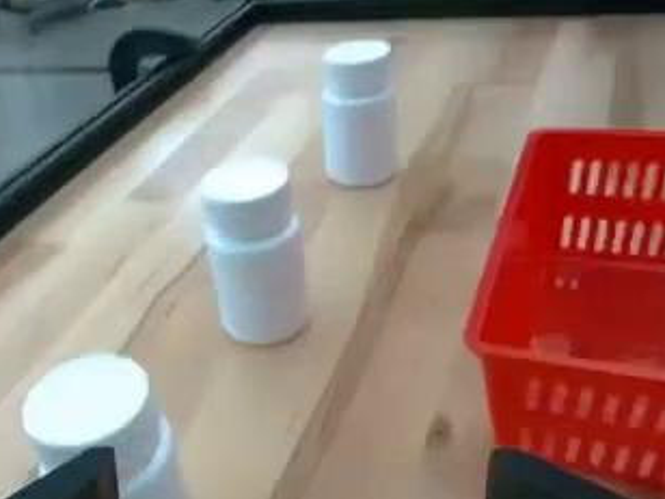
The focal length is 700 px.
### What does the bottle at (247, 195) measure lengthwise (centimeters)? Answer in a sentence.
Lengthwise, the bottle at (247, 195) comes in at around 7.5 cm.

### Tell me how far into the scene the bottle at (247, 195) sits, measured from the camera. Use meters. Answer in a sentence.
Seen from the camera, the bottle at (247, 195) lies at a depth of 0.263 m.

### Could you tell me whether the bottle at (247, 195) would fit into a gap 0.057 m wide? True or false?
true

